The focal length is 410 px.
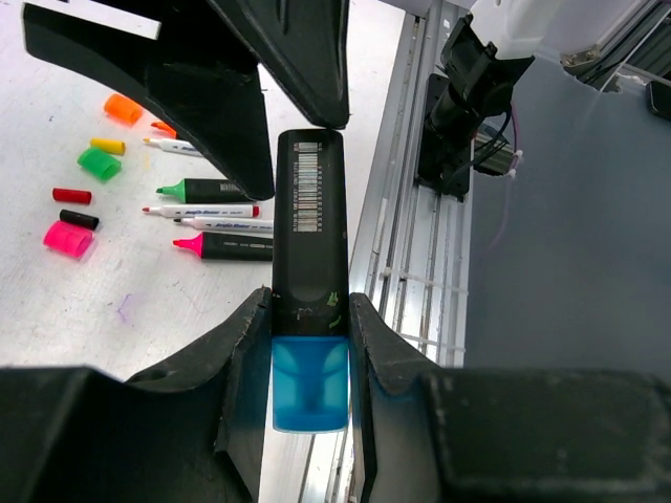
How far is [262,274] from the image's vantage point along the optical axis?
0.403 meters

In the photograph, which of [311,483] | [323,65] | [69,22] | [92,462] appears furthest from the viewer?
[311,483]

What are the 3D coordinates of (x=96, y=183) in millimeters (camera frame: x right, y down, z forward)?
(-227, -71, 402)

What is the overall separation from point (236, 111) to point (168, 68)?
1.31 inches

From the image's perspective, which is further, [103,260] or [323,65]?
[103,260]

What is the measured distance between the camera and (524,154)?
0.576 metres

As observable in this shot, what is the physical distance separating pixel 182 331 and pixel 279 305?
0.258 meters

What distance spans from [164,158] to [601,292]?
534mm

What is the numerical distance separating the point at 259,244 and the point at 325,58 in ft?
0.910

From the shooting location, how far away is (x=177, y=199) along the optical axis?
416 mm

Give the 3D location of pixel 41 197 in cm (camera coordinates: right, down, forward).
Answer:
(-26.9, -5.5, 38.3)

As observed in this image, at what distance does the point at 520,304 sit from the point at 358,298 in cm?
39.2

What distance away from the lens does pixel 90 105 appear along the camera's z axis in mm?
440

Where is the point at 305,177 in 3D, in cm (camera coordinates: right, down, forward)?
(-0.8, -2.7, 14.4)

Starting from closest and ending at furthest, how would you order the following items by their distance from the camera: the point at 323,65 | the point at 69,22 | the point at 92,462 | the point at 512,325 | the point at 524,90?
the point at 92,462, the point at 323,65, the point at 69,22, the point at 512,325, the point at 524,90

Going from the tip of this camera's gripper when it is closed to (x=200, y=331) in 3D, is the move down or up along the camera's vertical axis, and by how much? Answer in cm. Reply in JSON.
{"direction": "down", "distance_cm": 5.1}

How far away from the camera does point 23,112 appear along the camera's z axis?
417 mm

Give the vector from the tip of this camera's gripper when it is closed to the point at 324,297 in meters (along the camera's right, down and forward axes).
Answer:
(0.004, -0.003, -0.014)

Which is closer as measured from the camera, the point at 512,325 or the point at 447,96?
the point at 512,325

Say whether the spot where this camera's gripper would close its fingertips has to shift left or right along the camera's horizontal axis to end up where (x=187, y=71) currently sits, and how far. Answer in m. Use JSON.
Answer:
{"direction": "left", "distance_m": 0.057}

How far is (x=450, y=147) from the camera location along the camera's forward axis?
0.525 m

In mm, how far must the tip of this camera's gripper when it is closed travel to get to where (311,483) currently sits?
243

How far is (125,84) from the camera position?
0.584ft

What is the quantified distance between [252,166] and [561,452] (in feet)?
0.577

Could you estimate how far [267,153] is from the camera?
196 millimetres

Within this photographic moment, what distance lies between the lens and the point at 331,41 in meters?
0.142

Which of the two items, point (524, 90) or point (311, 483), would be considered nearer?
point (311, 483)
